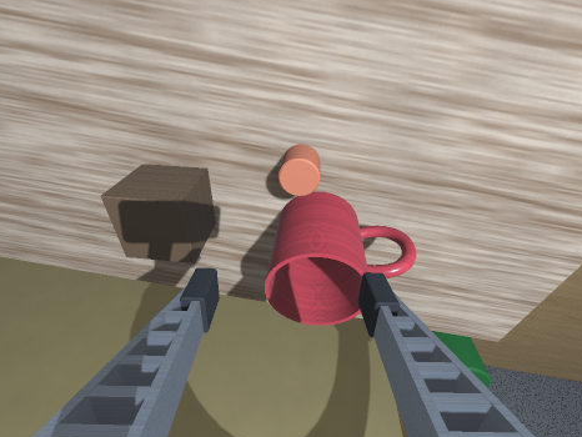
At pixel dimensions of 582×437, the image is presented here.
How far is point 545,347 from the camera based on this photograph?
5.000ft

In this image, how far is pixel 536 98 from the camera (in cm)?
18.3

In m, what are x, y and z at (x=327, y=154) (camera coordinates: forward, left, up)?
(0.216, -0.029, 0.051)

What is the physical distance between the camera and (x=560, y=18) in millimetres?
159

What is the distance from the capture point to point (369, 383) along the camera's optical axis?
0.588 m

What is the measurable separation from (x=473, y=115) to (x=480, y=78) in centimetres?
2.4

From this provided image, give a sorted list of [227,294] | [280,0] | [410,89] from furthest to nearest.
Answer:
[227,294] > [410,89] > [280,0]

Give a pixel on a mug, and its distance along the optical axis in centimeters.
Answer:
(325,279), 24.6 centimeters

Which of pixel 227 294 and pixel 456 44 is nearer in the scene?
pixel 456 44

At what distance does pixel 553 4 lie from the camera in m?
0.156

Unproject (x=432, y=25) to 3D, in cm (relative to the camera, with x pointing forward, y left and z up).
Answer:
(16.6, -8.5, 11.6)

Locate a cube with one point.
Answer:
(162, 212)

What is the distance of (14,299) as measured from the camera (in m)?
0.620

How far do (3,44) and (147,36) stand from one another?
0.353 ft

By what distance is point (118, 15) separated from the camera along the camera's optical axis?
0.577 feet

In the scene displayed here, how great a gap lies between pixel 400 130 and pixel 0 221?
404 mm

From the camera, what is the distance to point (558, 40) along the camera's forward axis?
0.165m

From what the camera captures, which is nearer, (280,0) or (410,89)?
(280,0)

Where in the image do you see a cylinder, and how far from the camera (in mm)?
[300,170], 193 mm

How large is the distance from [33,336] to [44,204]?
486mm
